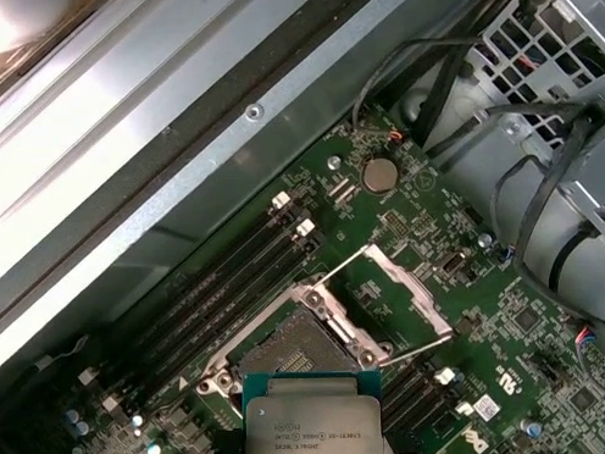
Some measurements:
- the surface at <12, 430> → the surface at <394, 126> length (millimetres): 291
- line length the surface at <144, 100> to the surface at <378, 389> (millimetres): 238
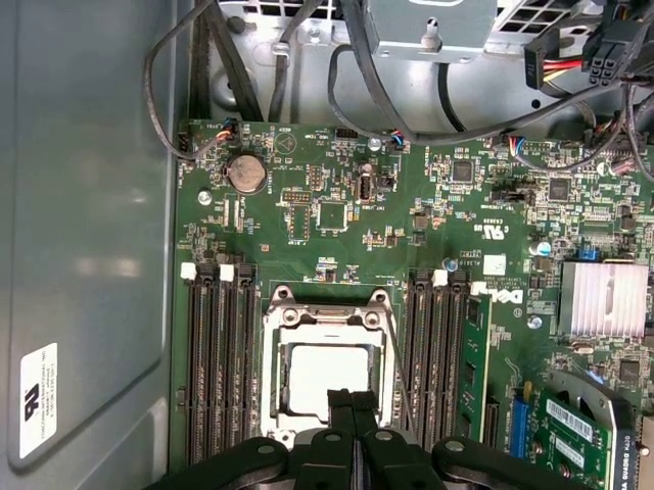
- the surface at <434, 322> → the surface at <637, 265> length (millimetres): 121
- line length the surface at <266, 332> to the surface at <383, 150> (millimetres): 123
